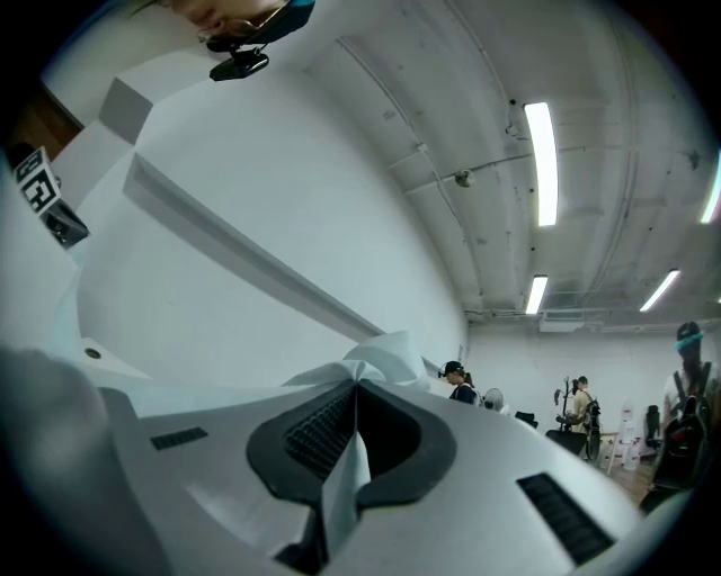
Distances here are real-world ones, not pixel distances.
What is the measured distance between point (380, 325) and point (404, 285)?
541 mm

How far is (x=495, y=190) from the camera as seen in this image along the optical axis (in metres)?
1.483

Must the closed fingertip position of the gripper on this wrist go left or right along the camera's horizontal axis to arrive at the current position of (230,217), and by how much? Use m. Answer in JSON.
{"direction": "left", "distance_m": 0.583}

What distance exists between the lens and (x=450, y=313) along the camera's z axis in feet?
8.882

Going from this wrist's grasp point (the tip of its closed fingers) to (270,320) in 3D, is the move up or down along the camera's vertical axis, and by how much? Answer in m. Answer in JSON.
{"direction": "down", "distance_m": 0.100}

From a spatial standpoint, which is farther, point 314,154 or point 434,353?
point 434,353

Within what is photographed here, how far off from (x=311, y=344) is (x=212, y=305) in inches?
24.74

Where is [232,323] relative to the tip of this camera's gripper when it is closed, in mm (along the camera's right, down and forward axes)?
(-651, 102, 641)

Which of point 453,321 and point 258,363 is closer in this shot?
point 258,363

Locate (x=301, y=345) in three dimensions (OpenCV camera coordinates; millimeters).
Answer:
(-377, 334, 1021)

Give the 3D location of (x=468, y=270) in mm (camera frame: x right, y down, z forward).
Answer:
(1764, -375, 2529)

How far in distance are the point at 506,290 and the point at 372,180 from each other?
10.340ft

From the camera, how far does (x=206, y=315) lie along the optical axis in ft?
2.159

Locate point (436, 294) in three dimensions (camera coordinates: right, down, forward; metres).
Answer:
(1.060, 0.014, 2.276)

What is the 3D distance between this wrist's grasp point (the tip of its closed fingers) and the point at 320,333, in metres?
1.077

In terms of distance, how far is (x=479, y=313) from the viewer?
3.396 metres

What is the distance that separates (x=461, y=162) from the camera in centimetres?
135.5

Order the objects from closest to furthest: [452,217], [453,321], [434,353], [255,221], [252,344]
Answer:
[255,221] < [252,344] < [452,217] < [434,353] < [453,321]

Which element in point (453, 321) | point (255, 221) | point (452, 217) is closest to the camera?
point (255, 221)

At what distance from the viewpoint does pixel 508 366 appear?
9.356ft

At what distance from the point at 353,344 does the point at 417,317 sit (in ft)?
2.817

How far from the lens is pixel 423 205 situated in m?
1.883

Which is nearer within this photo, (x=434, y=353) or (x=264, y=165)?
(x=264, y=165)

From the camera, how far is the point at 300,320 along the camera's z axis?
3.362ft

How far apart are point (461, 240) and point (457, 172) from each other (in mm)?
1037

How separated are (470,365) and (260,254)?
4444 millimetres

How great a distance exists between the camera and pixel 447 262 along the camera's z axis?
2.556m
